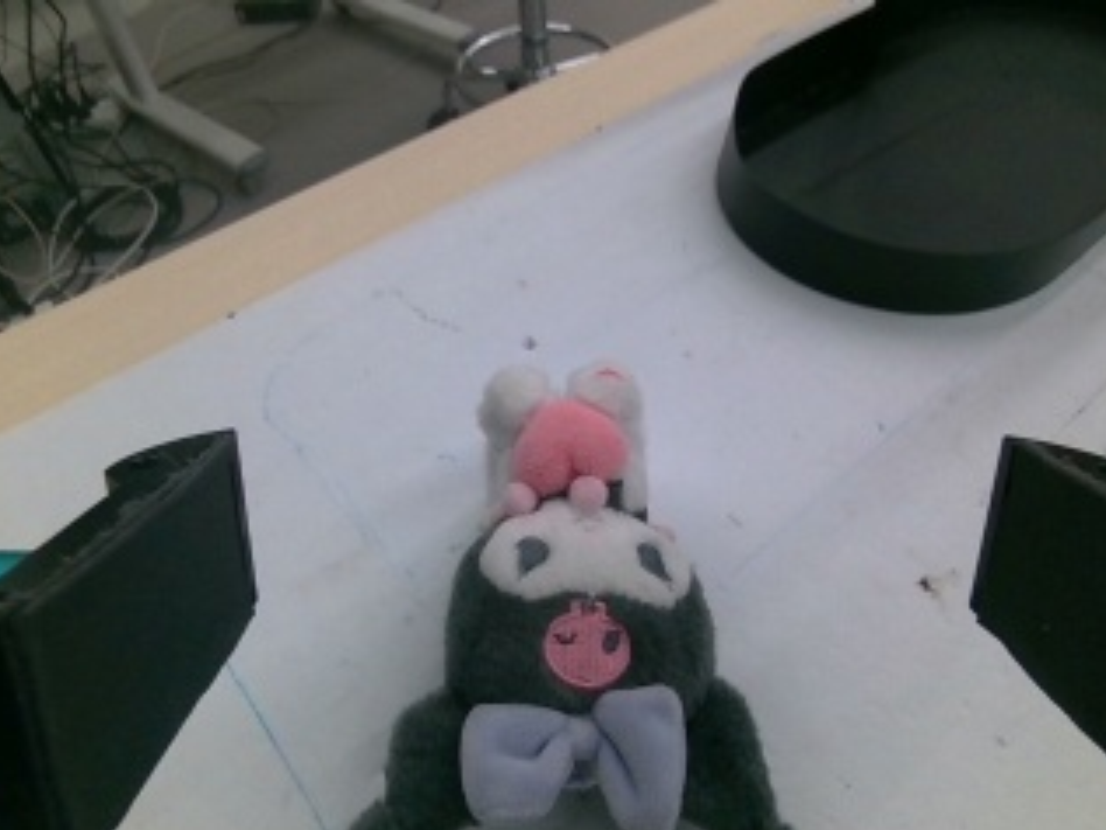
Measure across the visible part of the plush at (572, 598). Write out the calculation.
Real size ~ 10.3 cm
Endpoints: (572, 376), (572, 793)
Apparent size = 793 - 376 = 417 px
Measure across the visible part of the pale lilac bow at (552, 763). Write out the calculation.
Real size ~ 4.5 cm
Endpoints: (463, 763), (684, 763)
Apparent size = 684 - 463 = 221 px
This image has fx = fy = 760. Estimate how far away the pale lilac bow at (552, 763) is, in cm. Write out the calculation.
Distance = focal length * real size / apparent size = 760 * 4.5 / 221 = 15.5 cm
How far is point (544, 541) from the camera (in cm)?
17.9
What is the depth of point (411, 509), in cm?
24.6
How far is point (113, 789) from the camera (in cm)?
6.2
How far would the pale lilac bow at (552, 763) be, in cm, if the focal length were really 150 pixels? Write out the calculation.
Distance = focal length * real size / apparent size = 150 * 4.5 / 221 = 3.1 cm
